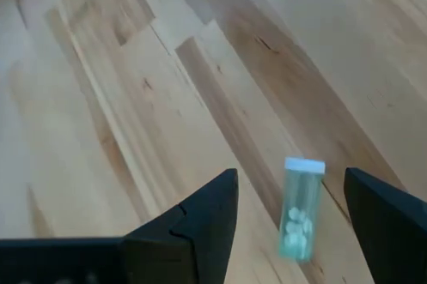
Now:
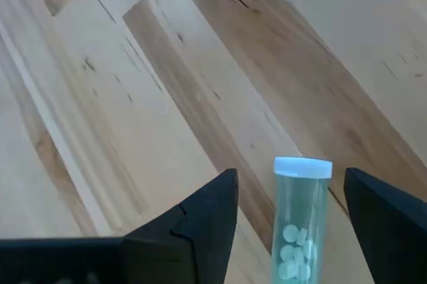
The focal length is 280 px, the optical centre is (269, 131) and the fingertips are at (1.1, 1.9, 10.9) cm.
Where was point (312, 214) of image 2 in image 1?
[310, 199]
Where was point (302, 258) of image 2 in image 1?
[301, 231]
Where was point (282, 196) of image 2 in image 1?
[288, 186]
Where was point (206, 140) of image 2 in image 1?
[235, 145]
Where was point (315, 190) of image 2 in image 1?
[312, 181]
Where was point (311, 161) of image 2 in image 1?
[310, 161]
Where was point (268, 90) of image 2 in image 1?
[282, 110]
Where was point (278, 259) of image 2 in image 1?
[284, 232]
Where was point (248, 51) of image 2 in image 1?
[268, 81]
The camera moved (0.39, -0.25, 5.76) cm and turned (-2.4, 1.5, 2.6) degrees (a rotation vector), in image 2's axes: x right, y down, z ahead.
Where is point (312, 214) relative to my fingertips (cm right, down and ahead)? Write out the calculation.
Match in image 1: (310, 199)
Lens distortion: small
Without the rotation = (310, 199) rotated by (2.4, -1.5, -2.6) degrees = (305, 185)
Parallax in y = 185 - 214 = -29 px
Pixels from centre = 185 - 131 = 54 px
Depth = (focal length · move down - pixels from centre · move ahead) / parallax = (280 · (-0.25) - 54 · 5.76) / (-29) = (-70 - 311.04) / (-29) = -381.04 / (-29) = 13.1 cm
Right of the camera = (x - centre x) · depth / focal length = (312 - 269) · 13.1 / 280 = 2.0 cm
Down from the camera = (y - centre y) · depth / focal length = (214 - 131) · 13.1 / 280 = 3.9 cm
Offset = (right, down, depth) - fingertips = (2.0, 3.9, 13.1) - (1.1, 1.9, 10.9) = (0.9, 2.0, 2.2) cm
Would closing now pinch that exact spot? no
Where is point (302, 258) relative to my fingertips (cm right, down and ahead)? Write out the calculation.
Match in image 1: (301, 231)
Lens distortion: small
Without the rotation = (301, 231) rotated by (2.4, -1.5, -2.6) degrees = (297, 216)
Parallax in y = 216 - 258 = -42 px
Pixels from centre = 216 - 131 = 85 px
Depth = (focal length · move down - pixels from centre · move ahead) / parallax = (280 · (-0.25) - 85 · 5.76) / (-42) = (-70 - 489.6) / (-42) = -559.6 / (-42) = 13.3 cm
Right of the camera = (x - centre x) · depth / focal length = (302 - 269) · 13.3 / 280 = 1.6 cm
Down from the camera = (y - centre y) · depth / focal length = (258 - 131) · 13.3 / 280 = 6.0 cm
Offset = (right, down, depth) - fingertips = (1.6, 6.0, 13.3) - (1.1, 1.9, 10.9) = (0.5, 4.1, 2.4) cm
Would closing now pinch that exact spot? no
